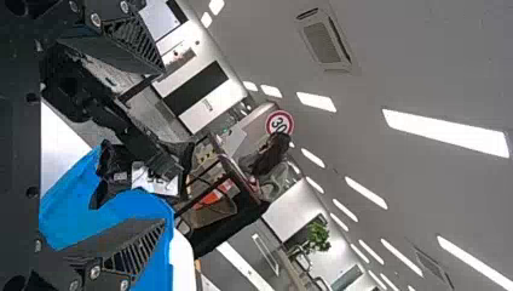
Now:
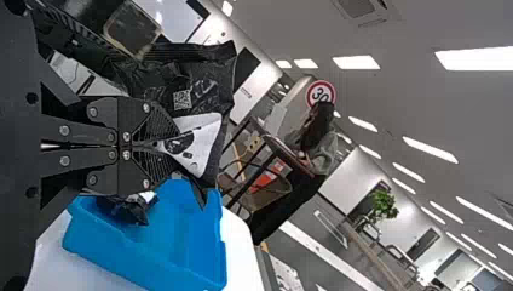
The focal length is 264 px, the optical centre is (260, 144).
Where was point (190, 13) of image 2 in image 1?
[167, 15]
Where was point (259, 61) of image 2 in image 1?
[227, 77]
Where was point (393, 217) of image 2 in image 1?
[325, 251]
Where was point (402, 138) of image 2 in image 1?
[344, 178]
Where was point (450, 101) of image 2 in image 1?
[389, 153]
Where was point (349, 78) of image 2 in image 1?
[308, 113]
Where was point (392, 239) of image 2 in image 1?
[321, 271]
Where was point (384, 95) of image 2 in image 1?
[335, 136]
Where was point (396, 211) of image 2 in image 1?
[328, 245]
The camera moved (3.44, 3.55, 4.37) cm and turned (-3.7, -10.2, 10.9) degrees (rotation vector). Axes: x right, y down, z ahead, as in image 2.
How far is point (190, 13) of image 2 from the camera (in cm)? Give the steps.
Match in image 1: (167, 15)
Lens distortion: small
Corrected for the turn = (167, 15) rotated by (3.7, 10.2, -10.9) degrees = (192, 16)
Shift in y = 16 - 13 = 3 px, too small to triangulate
Depth: about 645.2 cm
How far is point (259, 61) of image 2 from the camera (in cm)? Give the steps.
Match in image 1: (227, 77)
Lens distortion: small
Corrected for the turn = (227, 77) rotated by (3.7, 10.2, -10.9) degrees = (260, 63)
Shift in y = 63 - 61 = 2 px, too small to triangulate
Depth: about 713.7 cm
